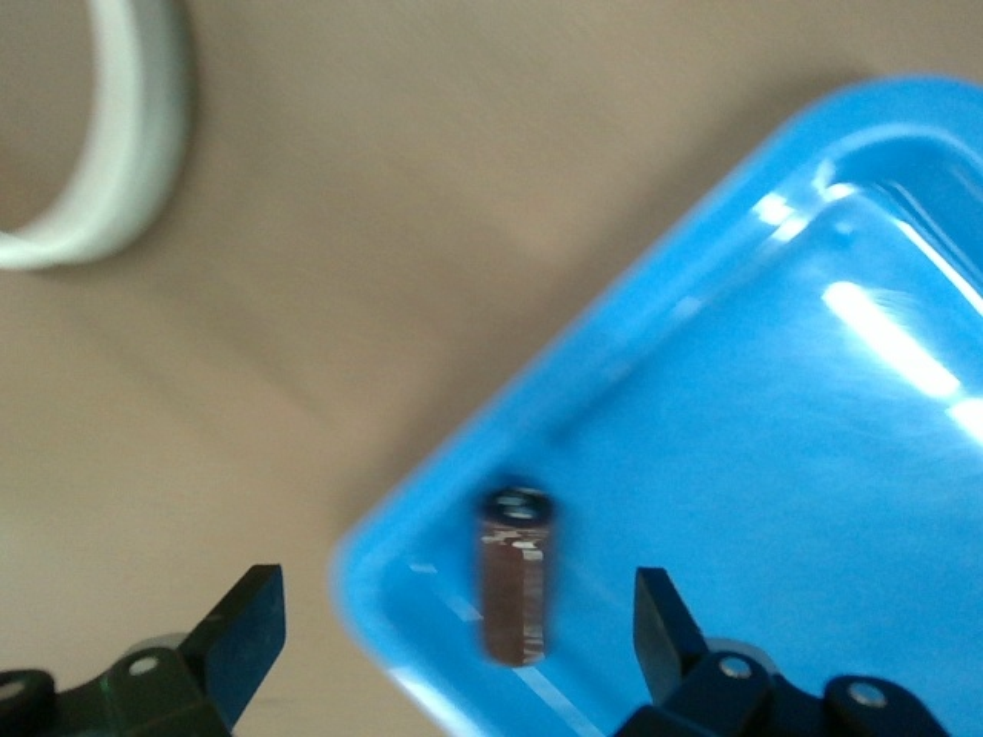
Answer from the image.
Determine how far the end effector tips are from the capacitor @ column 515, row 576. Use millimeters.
Roughly 38 millimeters.
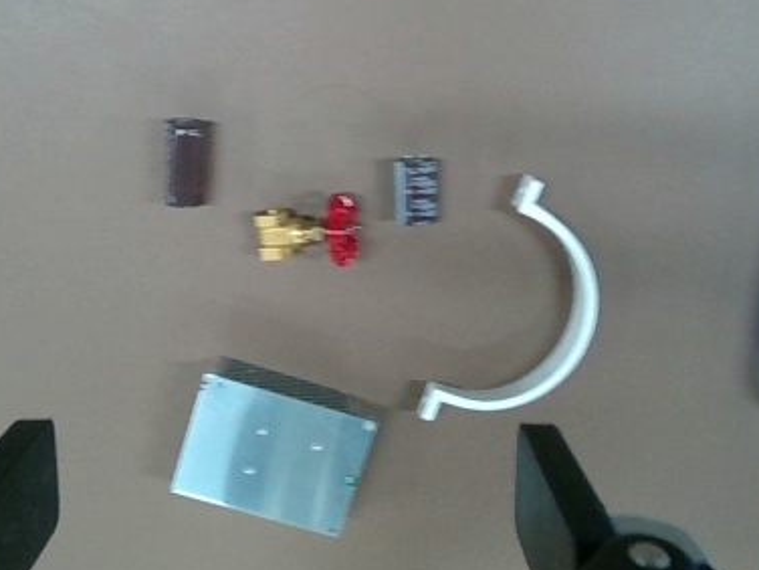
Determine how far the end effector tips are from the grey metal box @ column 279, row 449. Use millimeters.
Roughly 435 millimeters.
